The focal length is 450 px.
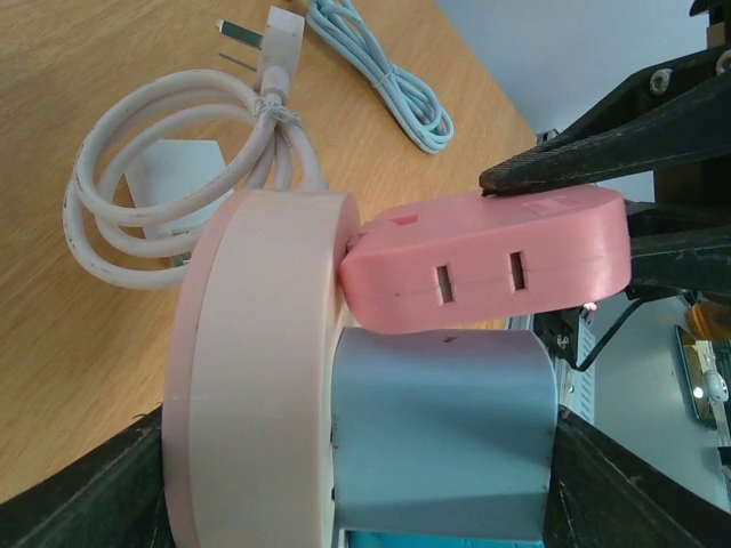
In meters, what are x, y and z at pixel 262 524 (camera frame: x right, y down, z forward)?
(-0.017, 0.043, 0.075)

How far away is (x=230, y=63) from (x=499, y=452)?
324 mm

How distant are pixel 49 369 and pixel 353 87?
0.33 metres

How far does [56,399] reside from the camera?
7.50 inches

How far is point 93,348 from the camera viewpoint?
20.6 cm

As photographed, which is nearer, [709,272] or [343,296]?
[343,296]

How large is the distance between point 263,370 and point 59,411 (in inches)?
6.62

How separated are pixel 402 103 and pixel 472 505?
15.47 inches

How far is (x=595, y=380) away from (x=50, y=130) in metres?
0.56

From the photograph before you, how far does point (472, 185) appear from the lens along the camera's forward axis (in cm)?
49.4

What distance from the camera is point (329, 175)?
34.8cm

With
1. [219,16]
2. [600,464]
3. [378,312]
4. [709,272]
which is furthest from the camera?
[219,16]

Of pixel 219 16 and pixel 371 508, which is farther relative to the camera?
pixel 219 16

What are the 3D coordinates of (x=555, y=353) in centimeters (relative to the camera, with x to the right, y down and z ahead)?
(20.6, 8.8, 47.3)

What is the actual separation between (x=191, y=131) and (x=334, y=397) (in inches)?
9.76

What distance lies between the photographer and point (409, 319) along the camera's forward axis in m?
0.09

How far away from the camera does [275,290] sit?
7.9 centimetres

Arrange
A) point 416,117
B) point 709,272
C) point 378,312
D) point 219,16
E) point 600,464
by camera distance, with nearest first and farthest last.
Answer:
point 600,464 < point 378,312 < point 709,272 < point 219,16 < point 416,117

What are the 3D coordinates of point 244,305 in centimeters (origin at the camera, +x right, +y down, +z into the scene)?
(-2.0, 0.6, 7.7)

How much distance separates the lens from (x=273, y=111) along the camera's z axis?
0.16m

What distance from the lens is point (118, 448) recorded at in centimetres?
6.8

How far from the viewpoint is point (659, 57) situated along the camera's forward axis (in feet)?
1.99

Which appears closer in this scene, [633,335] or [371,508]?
[371,508]
